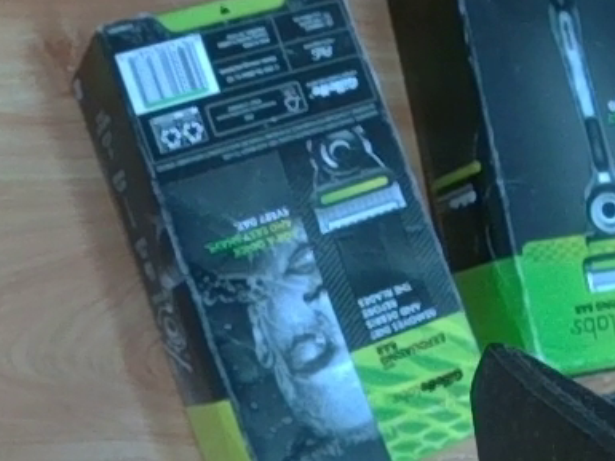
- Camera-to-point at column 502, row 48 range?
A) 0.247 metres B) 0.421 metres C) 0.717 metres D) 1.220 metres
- B) 0.421 metres
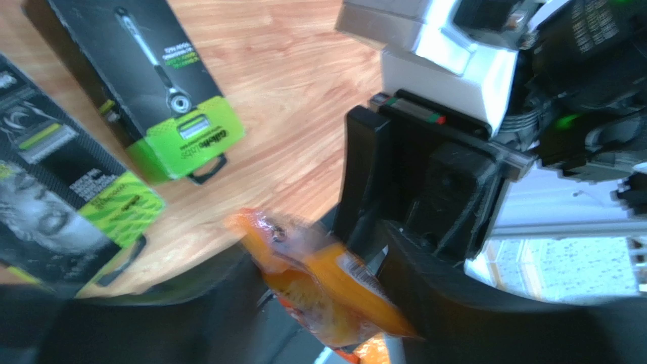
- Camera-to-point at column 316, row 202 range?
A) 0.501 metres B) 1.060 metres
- A) 0.501 metres
